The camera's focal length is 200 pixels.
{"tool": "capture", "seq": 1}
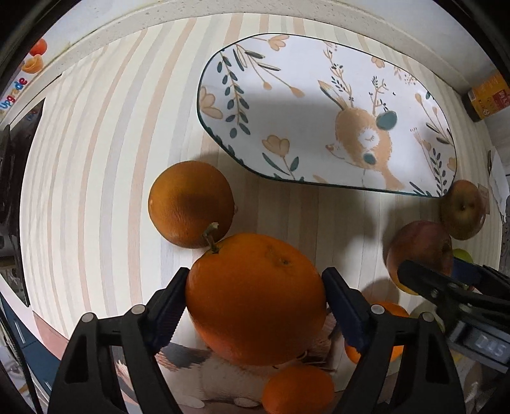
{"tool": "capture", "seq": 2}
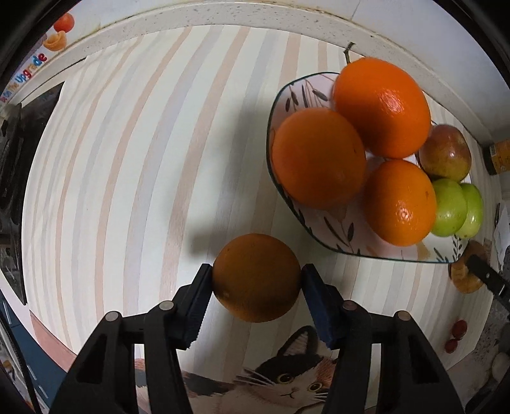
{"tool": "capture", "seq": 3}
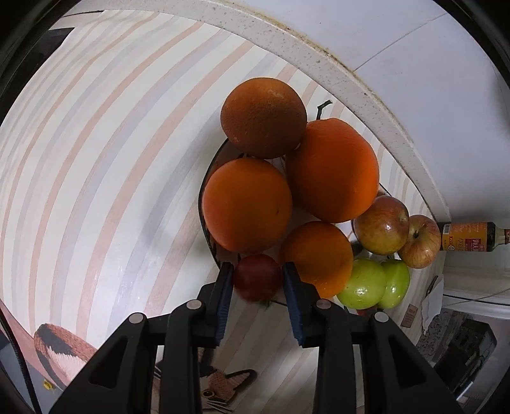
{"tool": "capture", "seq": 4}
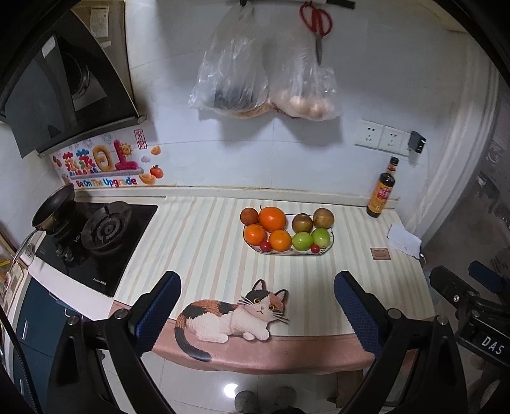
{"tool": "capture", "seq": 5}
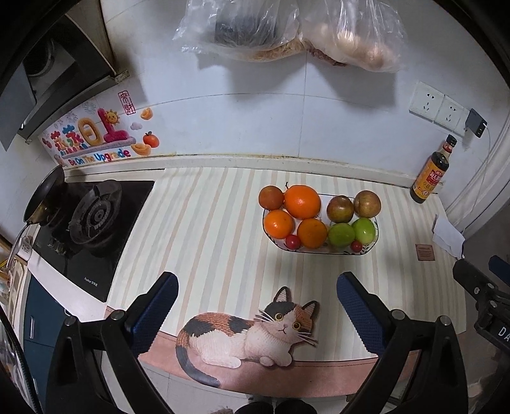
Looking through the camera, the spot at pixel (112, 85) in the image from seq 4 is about 32.7 centimeters away.
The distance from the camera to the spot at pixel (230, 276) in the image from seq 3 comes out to 10.6 centimeters.
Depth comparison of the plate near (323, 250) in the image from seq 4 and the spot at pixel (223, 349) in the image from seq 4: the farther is the plate near (323, 250) in the image from seq 4.
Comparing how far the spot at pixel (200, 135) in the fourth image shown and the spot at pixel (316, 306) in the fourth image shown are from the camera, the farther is the spot at pixel (200, 135) in the fourth image shown.
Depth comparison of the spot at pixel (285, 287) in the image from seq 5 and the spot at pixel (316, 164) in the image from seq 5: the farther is the spot at pixel (316, 164) in the image from seq 5.
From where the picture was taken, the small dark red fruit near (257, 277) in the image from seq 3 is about 11.3 centimeters away.
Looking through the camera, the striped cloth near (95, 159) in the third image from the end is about 12.3 centimeters away.
